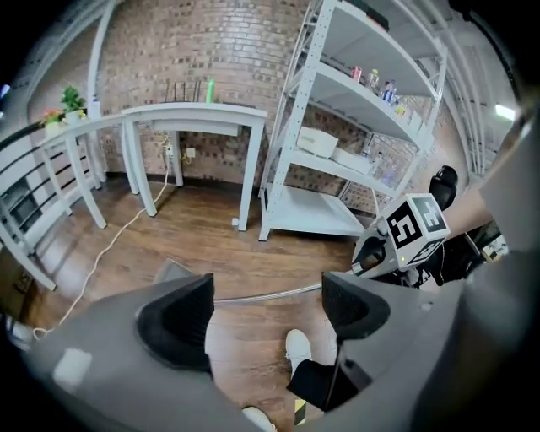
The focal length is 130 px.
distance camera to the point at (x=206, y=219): 0.912 meters
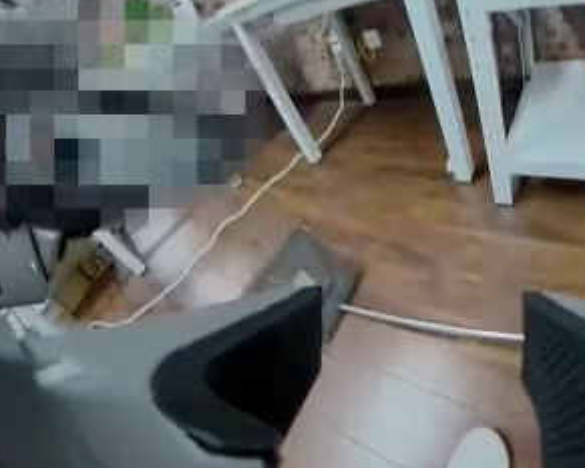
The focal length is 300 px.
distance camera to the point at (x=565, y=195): 0.599 meters
